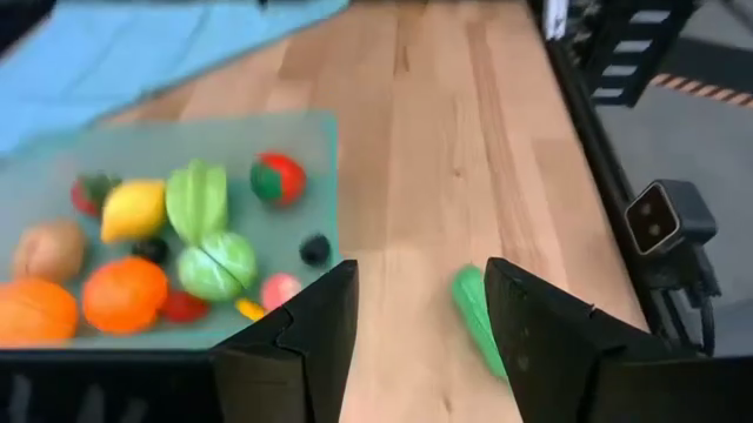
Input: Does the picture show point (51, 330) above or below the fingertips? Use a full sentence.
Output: Point (51, 330) appears below the fingertips in the picture.
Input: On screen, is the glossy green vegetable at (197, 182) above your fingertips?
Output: Yes.
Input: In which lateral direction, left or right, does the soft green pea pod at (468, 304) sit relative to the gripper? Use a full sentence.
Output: To bring the tool in line with the soft green pea pod at (468, 304), nudge it right.
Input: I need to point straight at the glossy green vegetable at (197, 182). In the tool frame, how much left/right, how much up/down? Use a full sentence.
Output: To line the gripper up with the glossy green vegetable at (197, 182) in its own frame, it should move 157 millimeters to the left and 23 millimeters down.
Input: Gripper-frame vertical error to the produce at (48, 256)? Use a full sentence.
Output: For the arm to point straight at the produce at (48, 256), its up/down shift in gripper coordinates is 65 millimeters down.
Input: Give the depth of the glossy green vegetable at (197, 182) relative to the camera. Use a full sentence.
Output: The distance from the camera to the glossy green vegetable at (197, 182) comes out to 303 millimeters.
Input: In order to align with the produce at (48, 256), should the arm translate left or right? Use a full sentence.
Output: Relative to the gripper, the produce at (48, 256) is on the left.
